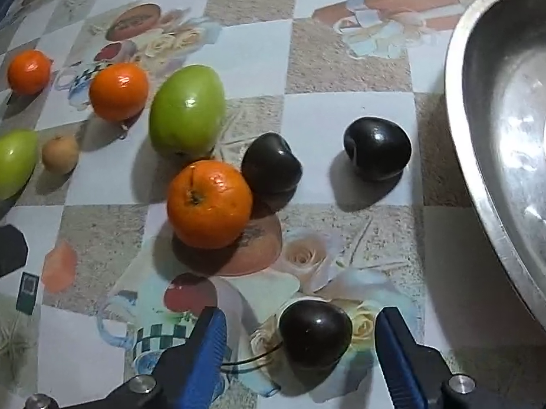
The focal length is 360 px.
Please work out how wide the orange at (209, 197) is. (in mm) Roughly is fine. 35
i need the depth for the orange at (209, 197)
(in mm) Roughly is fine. 136
